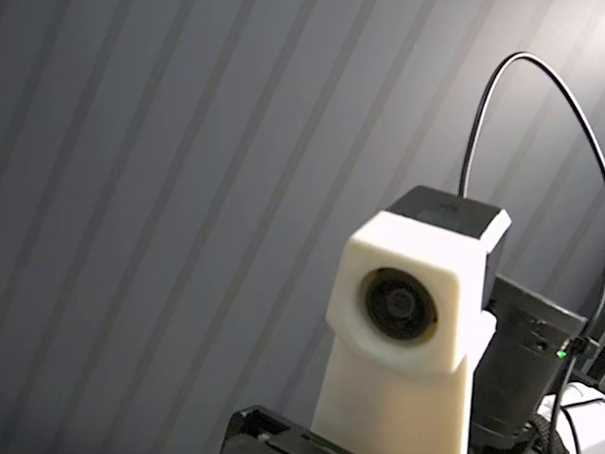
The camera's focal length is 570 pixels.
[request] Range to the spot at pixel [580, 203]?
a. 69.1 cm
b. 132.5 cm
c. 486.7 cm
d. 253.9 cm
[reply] a. 69.1 cm
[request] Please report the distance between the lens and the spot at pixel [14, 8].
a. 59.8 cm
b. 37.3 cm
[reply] a. 59.8 cm
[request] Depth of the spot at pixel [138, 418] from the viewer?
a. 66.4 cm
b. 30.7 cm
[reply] a. 66.4 cm
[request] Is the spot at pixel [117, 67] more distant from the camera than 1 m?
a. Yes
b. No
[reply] b. No
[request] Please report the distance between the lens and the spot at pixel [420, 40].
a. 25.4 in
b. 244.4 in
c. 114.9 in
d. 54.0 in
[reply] a. 25.4 in
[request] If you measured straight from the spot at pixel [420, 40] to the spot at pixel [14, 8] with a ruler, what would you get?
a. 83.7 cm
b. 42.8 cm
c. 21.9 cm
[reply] b. 42.8 cm
